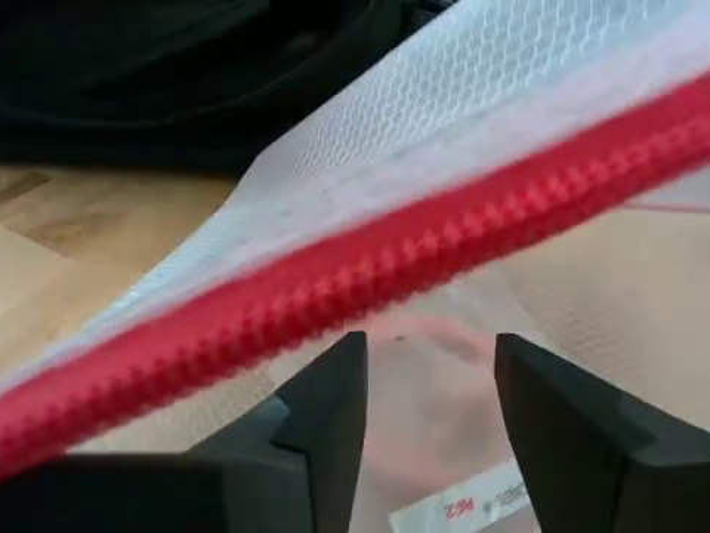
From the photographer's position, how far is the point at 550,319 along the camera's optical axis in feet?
0.629

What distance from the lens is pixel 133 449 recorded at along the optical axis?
0.138 metres

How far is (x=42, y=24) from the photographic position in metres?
0.171

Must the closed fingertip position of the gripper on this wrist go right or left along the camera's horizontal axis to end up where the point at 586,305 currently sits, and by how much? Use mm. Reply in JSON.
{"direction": "right", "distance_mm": 81}

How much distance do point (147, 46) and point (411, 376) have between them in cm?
15.5

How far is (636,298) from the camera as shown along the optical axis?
20.2cm

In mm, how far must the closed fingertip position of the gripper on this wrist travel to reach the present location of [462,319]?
81

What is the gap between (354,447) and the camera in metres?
0.087

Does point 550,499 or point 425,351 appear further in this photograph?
point 425,351

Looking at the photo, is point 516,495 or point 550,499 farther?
point 516,495

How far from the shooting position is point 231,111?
211 mm

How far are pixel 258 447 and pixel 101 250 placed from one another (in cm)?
16.3

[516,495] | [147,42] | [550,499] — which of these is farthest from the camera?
[147,42]

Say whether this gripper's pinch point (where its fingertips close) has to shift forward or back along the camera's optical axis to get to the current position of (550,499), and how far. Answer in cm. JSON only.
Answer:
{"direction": "back", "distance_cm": 3.2}

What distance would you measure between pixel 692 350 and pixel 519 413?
14.6cm

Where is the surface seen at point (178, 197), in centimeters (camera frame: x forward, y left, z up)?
(22.5, 8.0, 3.1)

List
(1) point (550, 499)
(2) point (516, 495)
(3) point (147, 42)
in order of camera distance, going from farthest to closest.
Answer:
(3) point (147, 42), (2) point (516, 495), (1) point (550, 499)

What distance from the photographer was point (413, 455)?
0.149 metres

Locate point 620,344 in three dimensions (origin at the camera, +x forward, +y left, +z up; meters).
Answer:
(0.185, -0.108, -0.032)

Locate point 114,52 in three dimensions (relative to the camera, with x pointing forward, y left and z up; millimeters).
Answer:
(180, 87, 77)

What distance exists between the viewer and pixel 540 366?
82 mm

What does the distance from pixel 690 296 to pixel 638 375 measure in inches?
2.26

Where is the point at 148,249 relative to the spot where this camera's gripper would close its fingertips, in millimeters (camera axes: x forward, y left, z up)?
(90, 101, 27)

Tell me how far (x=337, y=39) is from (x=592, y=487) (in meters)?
0.208

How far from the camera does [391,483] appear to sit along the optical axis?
142 millimetres

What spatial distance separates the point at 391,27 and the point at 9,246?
0.620 feet
